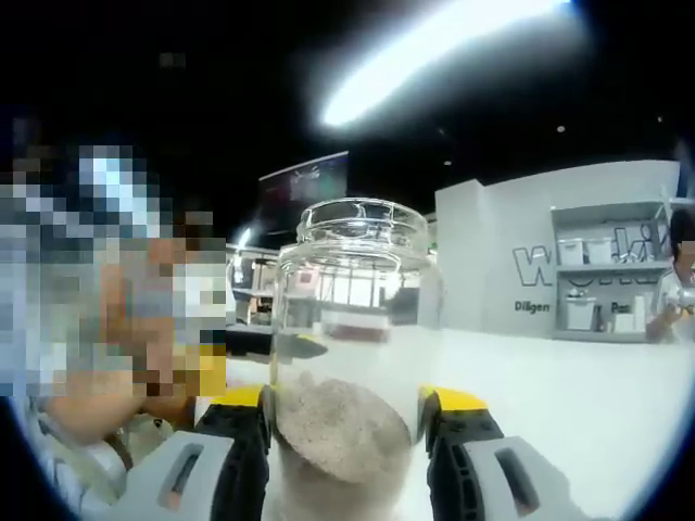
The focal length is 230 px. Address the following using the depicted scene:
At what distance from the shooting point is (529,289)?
1.948 metres

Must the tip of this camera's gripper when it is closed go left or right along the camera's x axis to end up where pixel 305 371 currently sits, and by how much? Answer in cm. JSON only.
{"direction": "left", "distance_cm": 2.7}

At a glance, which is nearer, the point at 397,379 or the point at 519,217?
the point at 397,379

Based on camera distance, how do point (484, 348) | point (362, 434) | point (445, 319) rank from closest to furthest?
point (362, 434) → point (484, 348) → point (445, 319)

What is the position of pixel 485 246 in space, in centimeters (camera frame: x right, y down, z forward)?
(165.7, -38.0, 241.2)

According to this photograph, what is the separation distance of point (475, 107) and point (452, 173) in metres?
1.146

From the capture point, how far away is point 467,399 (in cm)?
8.1

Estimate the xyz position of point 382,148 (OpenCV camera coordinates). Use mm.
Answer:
(406, -1586, 2449)

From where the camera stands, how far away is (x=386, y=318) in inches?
2.90

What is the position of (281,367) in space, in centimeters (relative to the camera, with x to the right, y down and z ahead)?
(-2.6, 3.4, 8.0)

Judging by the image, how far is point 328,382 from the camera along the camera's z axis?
0.239 ft

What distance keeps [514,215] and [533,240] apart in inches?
15.90

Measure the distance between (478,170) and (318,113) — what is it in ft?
7.219

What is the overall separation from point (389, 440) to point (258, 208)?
1.248m

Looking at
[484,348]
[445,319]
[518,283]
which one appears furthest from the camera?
[445,319]

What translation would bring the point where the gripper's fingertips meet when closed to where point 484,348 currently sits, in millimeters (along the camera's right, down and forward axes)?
(287, 101, 296)

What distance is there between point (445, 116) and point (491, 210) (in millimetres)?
1290

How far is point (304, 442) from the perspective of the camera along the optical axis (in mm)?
72

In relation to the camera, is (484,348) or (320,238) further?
(484,348)

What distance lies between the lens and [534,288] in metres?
1.893

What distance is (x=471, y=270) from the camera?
2.544 m

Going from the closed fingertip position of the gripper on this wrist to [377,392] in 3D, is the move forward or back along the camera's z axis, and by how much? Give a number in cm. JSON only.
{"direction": "back", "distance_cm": 5.5}

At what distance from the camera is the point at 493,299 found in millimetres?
2304

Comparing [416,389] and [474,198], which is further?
[474,198]

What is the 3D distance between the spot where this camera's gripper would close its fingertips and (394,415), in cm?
5.4

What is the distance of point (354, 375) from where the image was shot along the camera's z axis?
7.2cm

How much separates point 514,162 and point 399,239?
3302 mm
